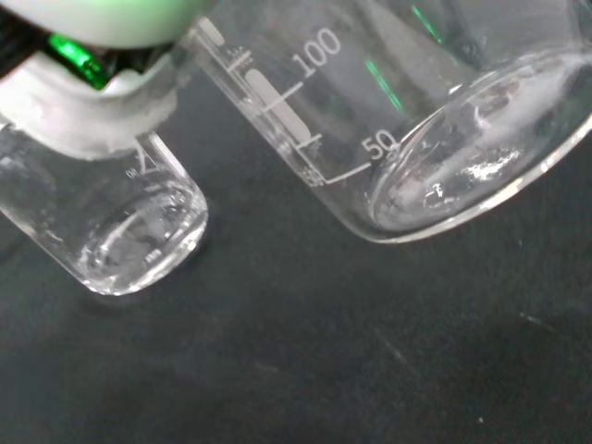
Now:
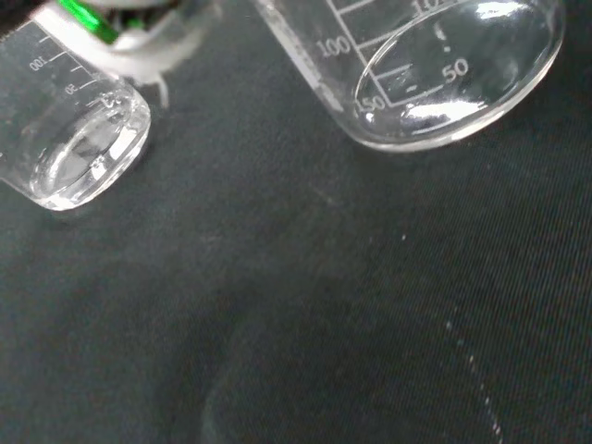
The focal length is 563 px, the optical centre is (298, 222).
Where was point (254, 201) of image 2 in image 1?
[315, 335]
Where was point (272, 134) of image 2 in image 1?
[335, 262]
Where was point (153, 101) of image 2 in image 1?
[210, 196]
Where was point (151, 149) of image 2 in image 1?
[206, 247]
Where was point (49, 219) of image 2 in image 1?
[91, 301]
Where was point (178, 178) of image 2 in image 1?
[233, 287]
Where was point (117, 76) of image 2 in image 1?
[181, 171]
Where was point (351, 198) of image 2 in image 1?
[421, 358]
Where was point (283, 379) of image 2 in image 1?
out of view
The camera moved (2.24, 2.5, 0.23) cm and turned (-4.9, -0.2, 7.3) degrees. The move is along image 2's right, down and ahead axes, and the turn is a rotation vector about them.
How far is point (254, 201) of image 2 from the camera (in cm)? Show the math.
Same point in image 1: (315, 335)
Lens distortion: small
With the camera's turn undone = (315, 335) rotated by (4.9, 0.2, -7.3) degrees = (328, 283)
Shift in y = 283 - 201 = 82 px
Pixels from centre = 283 - 222 = 61 px
Depth = (focal length × move down - pixels from centre × move ahead) / shift = (563 × 2.5 - 61 × 0.23) / 82 = (1407.5 - 14.03) / 82 = 1393.47 / 82 = 17.0 cm
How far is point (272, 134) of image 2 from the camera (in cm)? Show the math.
Same point in image 1: (335, 262)
Lens distortion: small
With the camera's turn undone = (335, 262) rotated by (4.9, 0.2, -7.3) degrees = (339, 209)
Shift in y = 209 - 134 = 75 px
Pixels from centre = 209 - 222 = -13 px
Depth = (focal length × move down - pixels from centre × move ahead) / shift = (563 × 2.5 - (-13) × 0.23) / 75 = (1407.5 - (-2.99)) / 75 = 1410.49 / 75 = 18.8 cm
